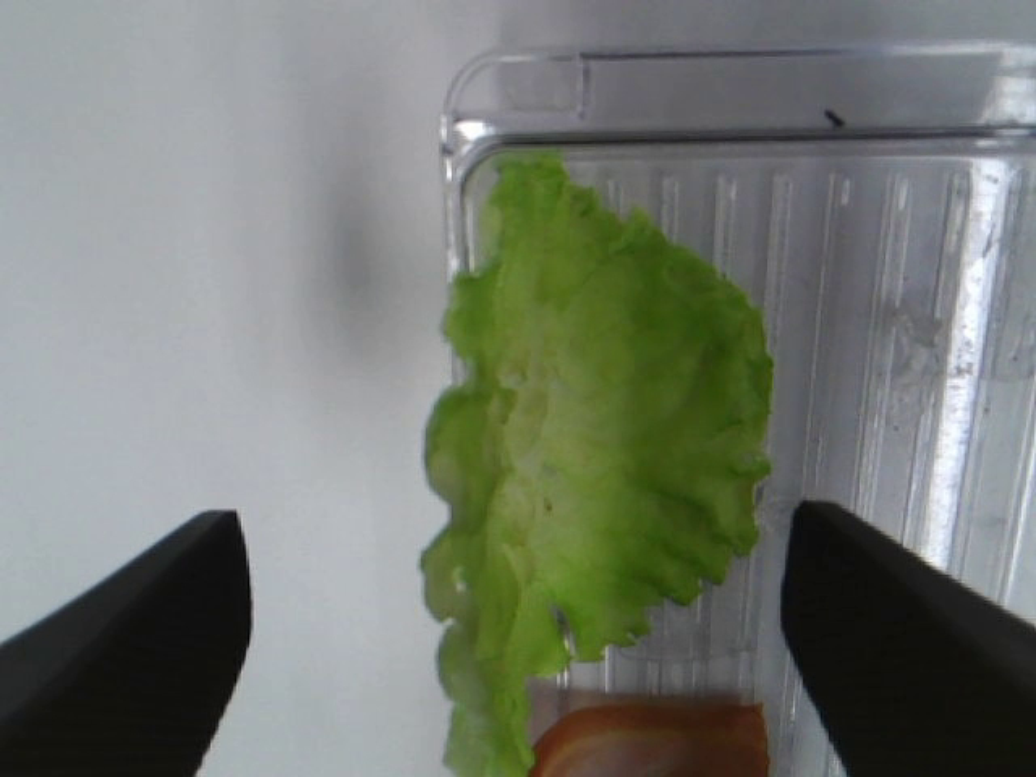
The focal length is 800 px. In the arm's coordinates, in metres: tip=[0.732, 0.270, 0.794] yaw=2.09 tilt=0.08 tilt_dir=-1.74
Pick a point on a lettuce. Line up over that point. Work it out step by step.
Lettuce: at (594, 460)
Where the gripper would land: (523, 454)
Gap right in the image ≈ 0.015 m
Gap up in the image ≈ -0.008 m
Image right, in the arm's axes = (cos(yaw), sin(yaw)) = (cos(2.09), sin(2.09)) = (-0.496, 0.868)
Image up, in the arm's axes = (-sin(yaw), cos(yaw)) = (-0.868, -0.496)
Move = gap right * image right + gap up * image up = 0.015 * (-0.496, 0.868) + (-0.008) * (-0.868, -0.496) = (0.000, 0.017) m
New position = tip + move = (0.732, 0.270) + (0.000, 0.017) = (0.732, 0.287) m
Length of the move = sqrt(0.000^2 + 0.017^2) = 0.017 m
Lined up before moving (within 0.02 m)? 0.017 < 0.02, so yes
